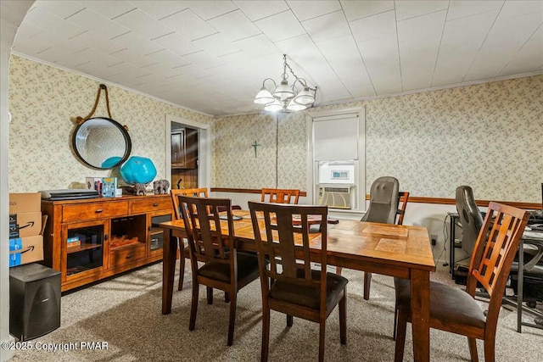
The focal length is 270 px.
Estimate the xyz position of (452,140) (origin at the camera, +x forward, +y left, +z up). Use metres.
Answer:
(3.38, -2.31, 0.52)

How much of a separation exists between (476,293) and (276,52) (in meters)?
3.04

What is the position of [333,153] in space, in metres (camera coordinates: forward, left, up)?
(4.11, -0.95, 0.42)

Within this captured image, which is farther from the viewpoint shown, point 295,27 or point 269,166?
point 269,166

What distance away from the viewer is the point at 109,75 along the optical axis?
3100 millimetres

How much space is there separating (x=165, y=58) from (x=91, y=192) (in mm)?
1579

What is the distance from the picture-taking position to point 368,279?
2.52 m

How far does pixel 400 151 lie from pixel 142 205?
3.44m

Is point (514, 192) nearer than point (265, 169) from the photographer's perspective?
Yes

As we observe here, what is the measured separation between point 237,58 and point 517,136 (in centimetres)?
330

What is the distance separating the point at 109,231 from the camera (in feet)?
9.47

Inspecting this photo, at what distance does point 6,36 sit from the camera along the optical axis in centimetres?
63

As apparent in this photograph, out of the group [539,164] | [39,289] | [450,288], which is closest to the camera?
[450,288]

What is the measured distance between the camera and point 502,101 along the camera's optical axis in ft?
10.3

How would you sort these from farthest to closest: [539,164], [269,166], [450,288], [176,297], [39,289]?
[269,166] → [539,164] → [176,297] → [39,289] → [450,288]

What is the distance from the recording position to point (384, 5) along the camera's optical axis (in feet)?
5.95

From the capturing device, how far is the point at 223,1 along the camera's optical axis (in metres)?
1.79

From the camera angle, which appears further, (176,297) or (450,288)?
(176,297)

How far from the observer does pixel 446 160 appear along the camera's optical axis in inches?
135

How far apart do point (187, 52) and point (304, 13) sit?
1.20 meters

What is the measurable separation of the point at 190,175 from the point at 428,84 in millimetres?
4210

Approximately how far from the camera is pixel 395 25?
2.05 metres

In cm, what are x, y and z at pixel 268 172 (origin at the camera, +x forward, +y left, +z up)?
(461, 5, 15)
